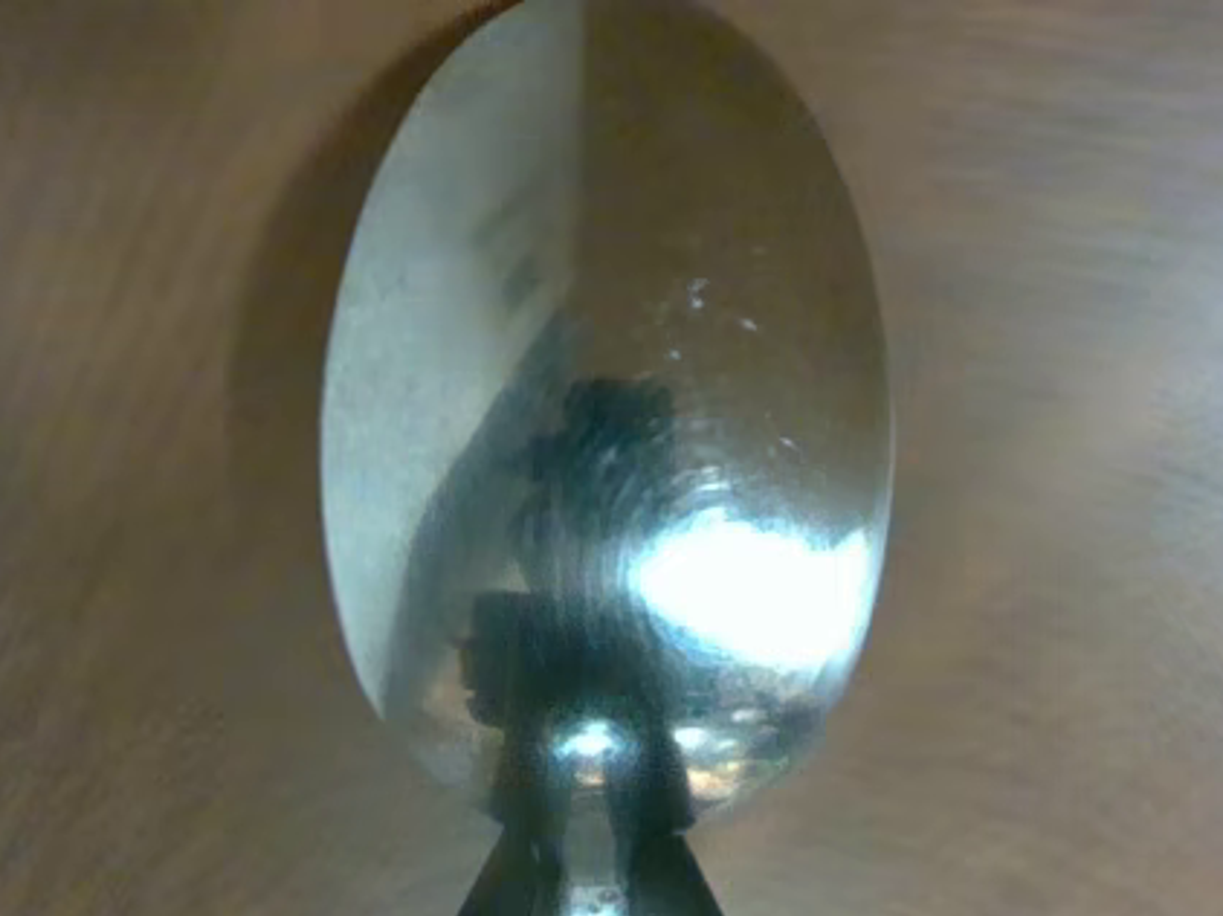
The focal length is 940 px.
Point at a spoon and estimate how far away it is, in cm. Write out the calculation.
Position in the image: (610, 392)
Edges: (326, 521), (885, 521)
Span in the image = 885 − 326 = 559 px
Actual span ≈ 5.0 cm
Depth = focal length × actual span / span in the image = 940 × 5.0 / 559 = 8.4 cm
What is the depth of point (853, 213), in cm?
7.3
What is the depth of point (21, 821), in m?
0.11
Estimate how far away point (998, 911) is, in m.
0.09
